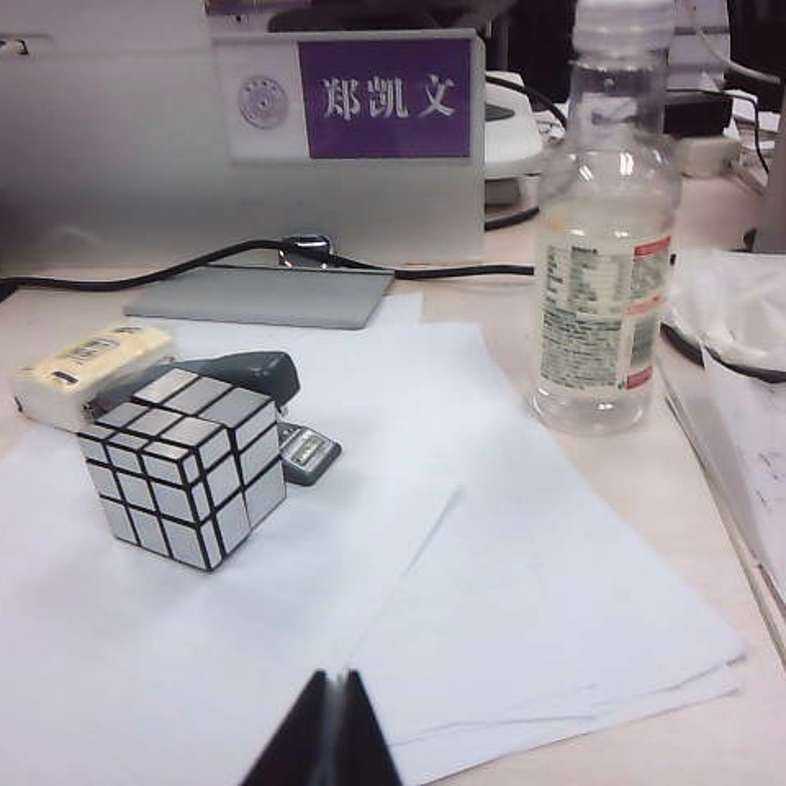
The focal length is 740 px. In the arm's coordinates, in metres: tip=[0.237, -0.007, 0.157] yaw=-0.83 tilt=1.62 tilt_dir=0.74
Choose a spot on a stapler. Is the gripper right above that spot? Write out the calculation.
Stapler: pixel (239, 380)
Where the gripper would land: below the image
Offset right in the image ≈ -0.076 m
Offset up in the image ≈ 0.235 m
Image right, in the arm's axes = (cos(yaw), sin(yaw)) = (cos(-0.83), sin(-0.83)) = (0.675, -0.738)
Image up, in the arm's axes = (-sin(yaw), cos(yaw)) = (0.738, 0.675)
Move = offset right * image right + offset up * image up = -0.076 * (0.675, -0.738) + 0.235 * (0.738, 0.675) = (0.122, 0.215) m
Goal = tip + move = (0.237, -0.007) + (0.122, 0.215) = (0.359, 0.208) m
Distance to move = sqrt(0.122^2 + 0.215^2) = 0.247 m
Lined up (within 0.02 m)? 0.247 >= 0.02, so no
